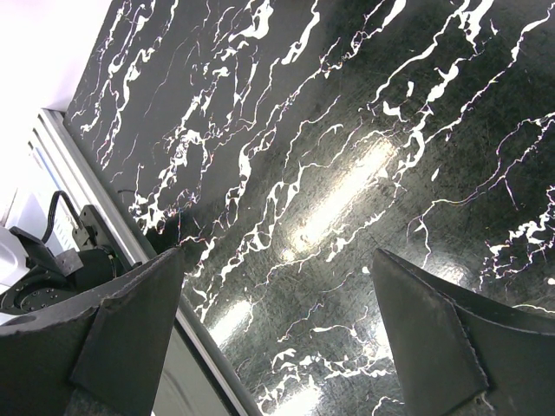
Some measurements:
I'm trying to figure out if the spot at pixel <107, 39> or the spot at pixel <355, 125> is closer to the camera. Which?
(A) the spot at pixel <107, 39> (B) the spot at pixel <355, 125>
B
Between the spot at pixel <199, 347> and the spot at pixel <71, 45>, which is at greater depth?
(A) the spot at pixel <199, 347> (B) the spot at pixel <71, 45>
B
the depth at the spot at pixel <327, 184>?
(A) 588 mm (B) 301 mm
B
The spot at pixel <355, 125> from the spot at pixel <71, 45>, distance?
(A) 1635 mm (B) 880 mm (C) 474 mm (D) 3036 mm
C
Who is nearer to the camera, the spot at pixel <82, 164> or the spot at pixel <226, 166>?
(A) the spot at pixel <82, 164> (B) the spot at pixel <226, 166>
B
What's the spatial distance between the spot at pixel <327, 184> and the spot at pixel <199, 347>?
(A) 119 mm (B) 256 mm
B
